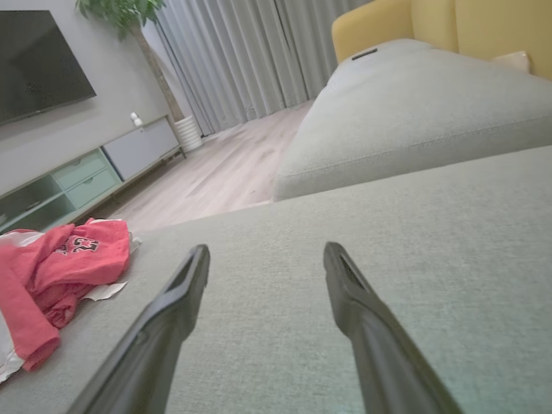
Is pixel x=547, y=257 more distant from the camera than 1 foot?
No.
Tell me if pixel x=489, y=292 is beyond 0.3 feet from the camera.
Yes.
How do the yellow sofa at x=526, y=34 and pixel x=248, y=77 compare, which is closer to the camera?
yellow sofa at x=526, y=34
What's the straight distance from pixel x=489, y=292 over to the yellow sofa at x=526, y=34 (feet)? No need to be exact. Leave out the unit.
3
